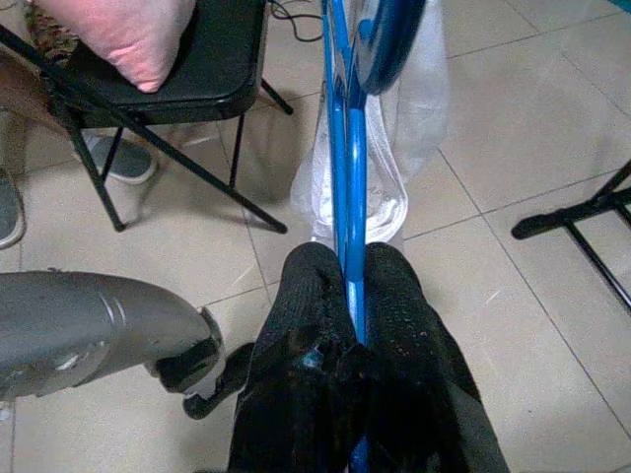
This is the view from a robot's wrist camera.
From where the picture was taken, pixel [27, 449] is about 80.1 cm away.
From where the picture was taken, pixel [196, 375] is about 51.8 cm away.
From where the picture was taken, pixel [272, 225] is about 98.1 cm away.
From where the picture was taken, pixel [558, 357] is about 81.9 cm away.
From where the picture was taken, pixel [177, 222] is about 106.4 cm away.
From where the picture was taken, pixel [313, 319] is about 6.5 cm away.
